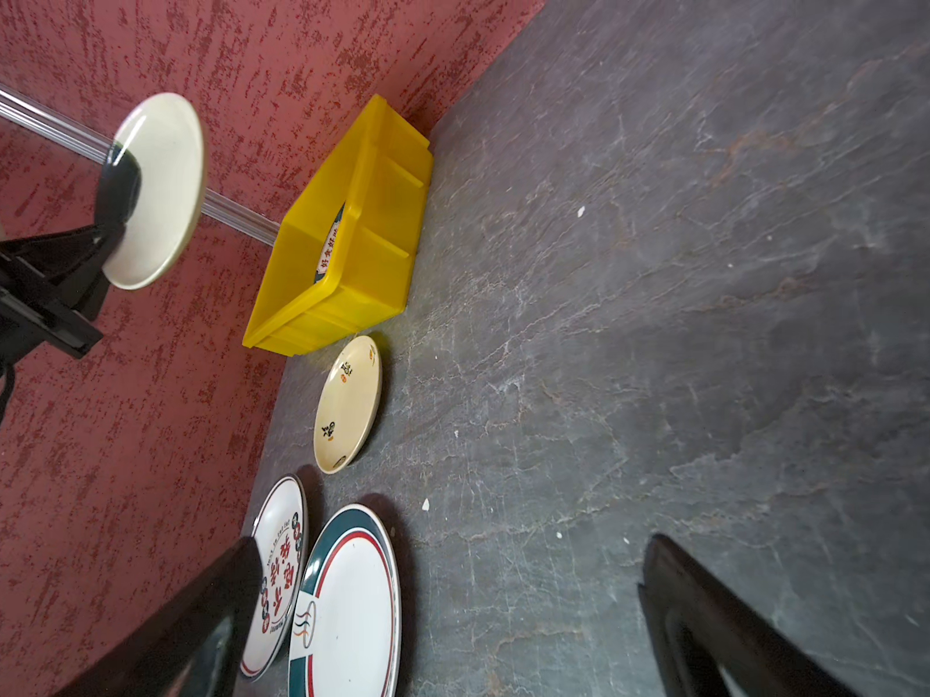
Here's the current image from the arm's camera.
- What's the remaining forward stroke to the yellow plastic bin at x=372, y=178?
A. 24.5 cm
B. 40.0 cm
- B. 40.0 cm
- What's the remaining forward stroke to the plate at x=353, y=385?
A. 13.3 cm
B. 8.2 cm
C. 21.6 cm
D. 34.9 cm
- D. 34.9 cm
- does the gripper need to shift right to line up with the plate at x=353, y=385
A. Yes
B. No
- B. No
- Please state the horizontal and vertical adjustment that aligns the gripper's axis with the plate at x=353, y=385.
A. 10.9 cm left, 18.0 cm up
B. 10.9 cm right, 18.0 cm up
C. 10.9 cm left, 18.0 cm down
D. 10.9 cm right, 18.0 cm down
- C. 10.9 cm left, 18.0 cm down
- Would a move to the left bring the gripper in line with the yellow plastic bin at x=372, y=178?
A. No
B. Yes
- B. Yes
